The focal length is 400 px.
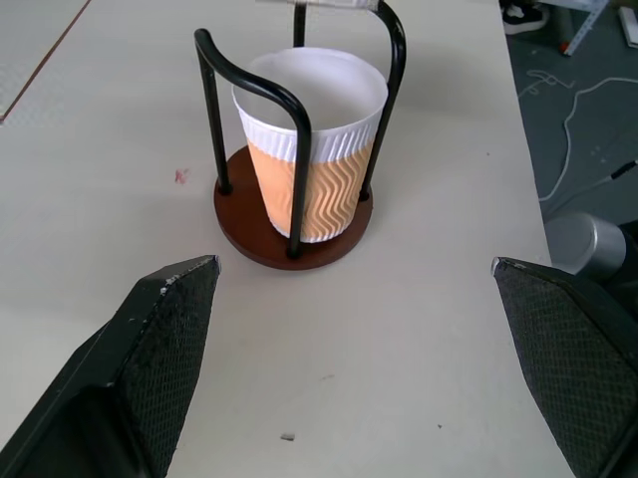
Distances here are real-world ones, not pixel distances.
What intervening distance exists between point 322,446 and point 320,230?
0.11m

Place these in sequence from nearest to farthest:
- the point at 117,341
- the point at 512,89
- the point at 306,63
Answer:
the point at 117,341
the point at 306,63
the point at 512,89

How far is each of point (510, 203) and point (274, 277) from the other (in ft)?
0.57

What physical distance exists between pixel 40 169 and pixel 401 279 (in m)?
0.24

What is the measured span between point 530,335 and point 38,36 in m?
0.39

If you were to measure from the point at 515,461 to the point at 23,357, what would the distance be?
252 mm

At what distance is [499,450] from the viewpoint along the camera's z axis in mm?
197

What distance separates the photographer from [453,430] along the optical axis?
0.654 ft

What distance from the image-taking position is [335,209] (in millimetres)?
207

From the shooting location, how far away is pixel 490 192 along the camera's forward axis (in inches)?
10.90

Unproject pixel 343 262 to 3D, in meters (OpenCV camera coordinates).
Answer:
(0.015, 0.014, 0.240)

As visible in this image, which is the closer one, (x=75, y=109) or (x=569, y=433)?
(x=569, y=433)

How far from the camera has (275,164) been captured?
0.18 meters

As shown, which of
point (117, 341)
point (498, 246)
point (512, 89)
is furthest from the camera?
point (512, 89)

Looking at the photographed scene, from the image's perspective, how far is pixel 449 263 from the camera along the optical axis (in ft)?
0.81

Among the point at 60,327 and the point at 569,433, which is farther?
the point at 60,327

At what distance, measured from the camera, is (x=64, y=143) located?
0.26 meters

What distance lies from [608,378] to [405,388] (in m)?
0.15

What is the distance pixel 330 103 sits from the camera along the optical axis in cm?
19.8

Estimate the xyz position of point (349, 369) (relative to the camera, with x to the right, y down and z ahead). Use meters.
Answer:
(0.016, 0.069, 0.210)

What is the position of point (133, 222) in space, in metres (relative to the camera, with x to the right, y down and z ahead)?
(-0.113, -0.011, 0.238)

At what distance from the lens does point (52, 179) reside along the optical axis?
9.70 inches

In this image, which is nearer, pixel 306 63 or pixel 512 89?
pixel 306 63
